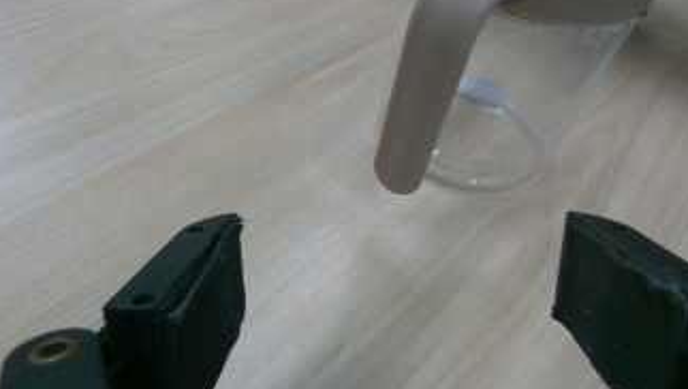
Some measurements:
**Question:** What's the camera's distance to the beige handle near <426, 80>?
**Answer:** 123 millimeters.

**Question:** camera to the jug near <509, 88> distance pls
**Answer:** 151 millimeters.

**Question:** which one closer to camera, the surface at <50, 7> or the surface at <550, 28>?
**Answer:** The surface at <550, 28>.

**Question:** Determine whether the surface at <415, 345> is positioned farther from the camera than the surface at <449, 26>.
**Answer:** Yep.

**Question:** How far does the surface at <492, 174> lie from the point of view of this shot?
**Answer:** 182 millimeters.

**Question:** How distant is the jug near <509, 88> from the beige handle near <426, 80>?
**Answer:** 43 millimeters.

